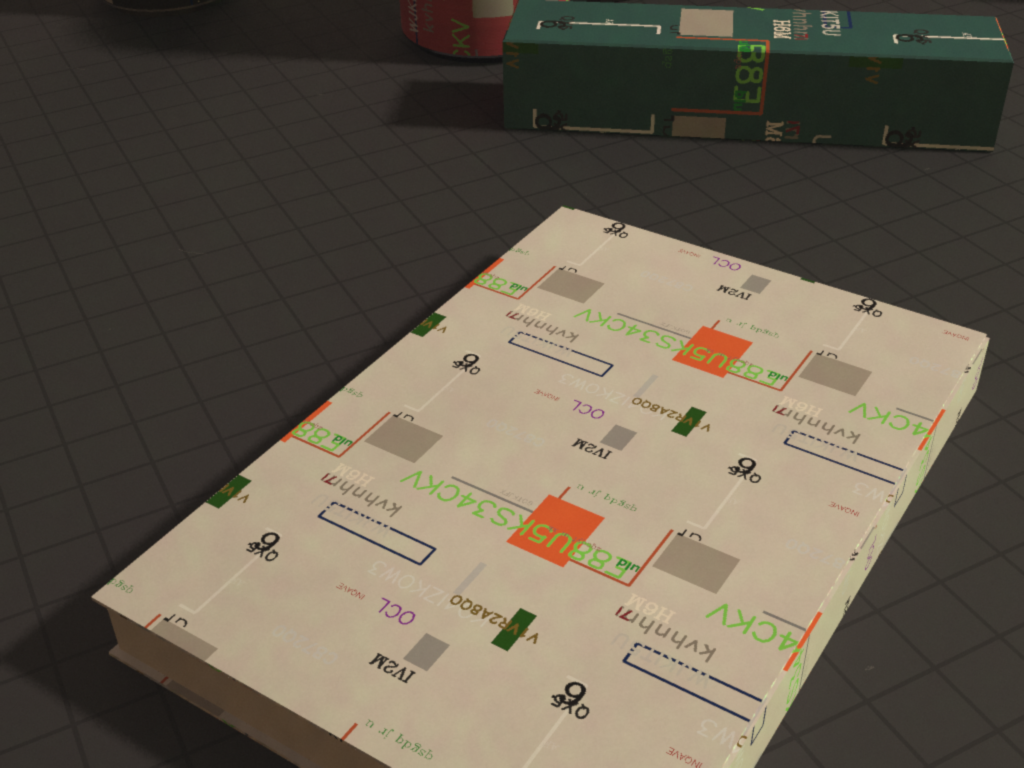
depth to the box located at (756, 74): 470 mm
farther item, point (321, 767) vs point (750, 376): point (750, 376)
the box located at (756, 74) to point (321, 767) straight line: 308 mm
point (886, 293) to point (540, 757) dist: 217 mm
